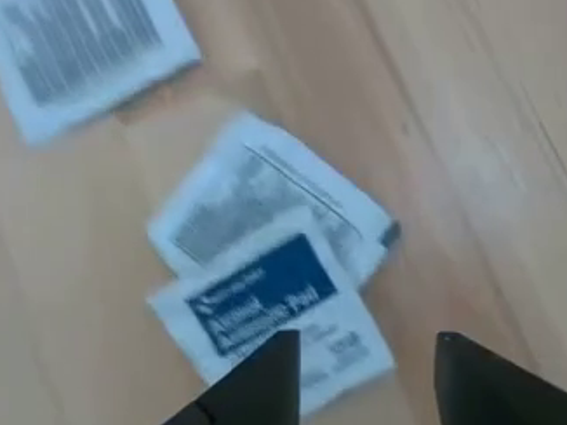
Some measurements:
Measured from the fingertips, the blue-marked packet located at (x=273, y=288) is 4.9 centimeters away.
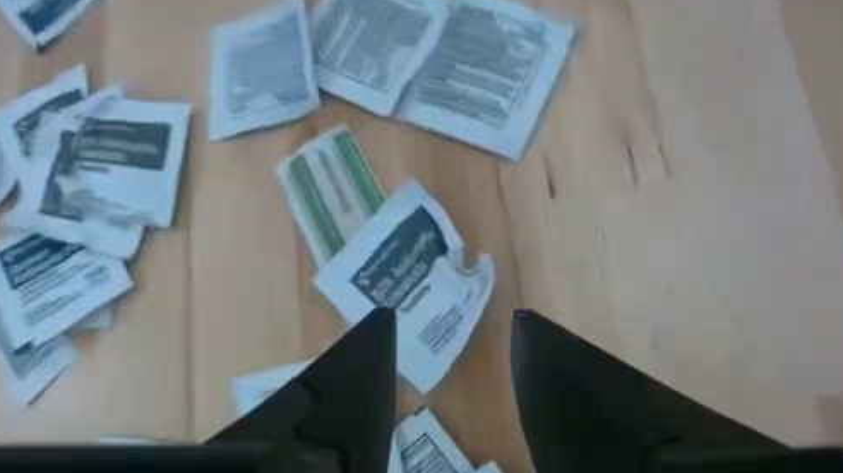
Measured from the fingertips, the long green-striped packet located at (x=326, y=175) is 11.4 centimeters away.
